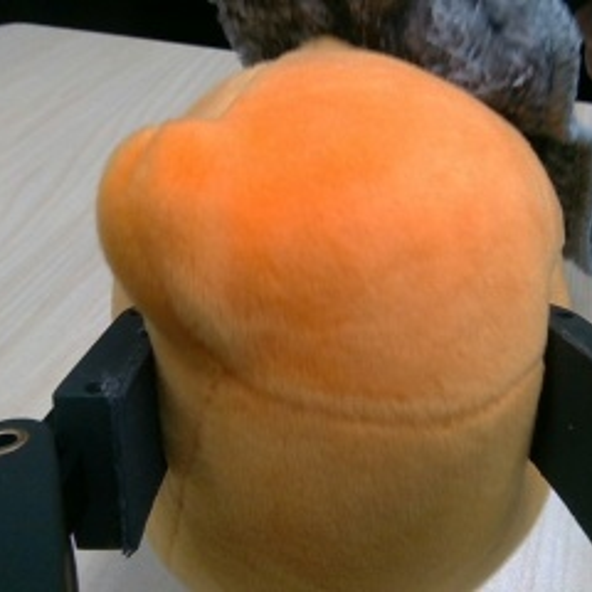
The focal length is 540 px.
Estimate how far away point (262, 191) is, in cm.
6.6
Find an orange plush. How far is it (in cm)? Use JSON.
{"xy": [329, 215], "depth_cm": 6.4}
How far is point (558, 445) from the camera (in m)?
0.081
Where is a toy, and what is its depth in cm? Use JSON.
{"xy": [497, 45], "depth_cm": 11.8}
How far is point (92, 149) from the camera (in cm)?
36.5
